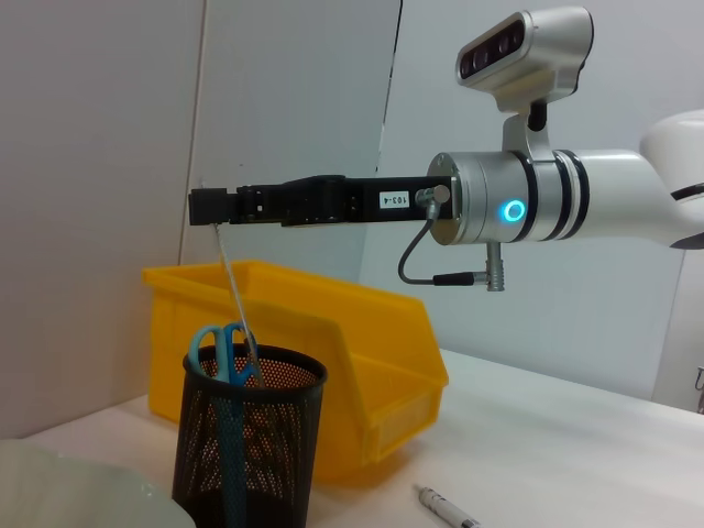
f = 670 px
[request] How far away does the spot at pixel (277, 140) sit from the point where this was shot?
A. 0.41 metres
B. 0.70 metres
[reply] B.
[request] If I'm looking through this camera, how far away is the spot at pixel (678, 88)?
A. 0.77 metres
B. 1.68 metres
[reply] A.
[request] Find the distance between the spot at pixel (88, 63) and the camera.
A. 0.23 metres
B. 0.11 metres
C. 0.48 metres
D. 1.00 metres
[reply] C.
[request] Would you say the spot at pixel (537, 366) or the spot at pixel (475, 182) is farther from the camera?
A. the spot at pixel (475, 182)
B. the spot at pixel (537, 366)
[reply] B.
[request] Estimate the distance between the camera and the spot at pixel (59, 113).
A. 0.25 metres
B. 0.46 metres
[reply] B.
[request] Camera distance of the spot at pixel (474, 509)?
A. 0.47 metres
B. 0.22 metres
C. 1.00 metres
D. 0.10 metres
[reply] A.
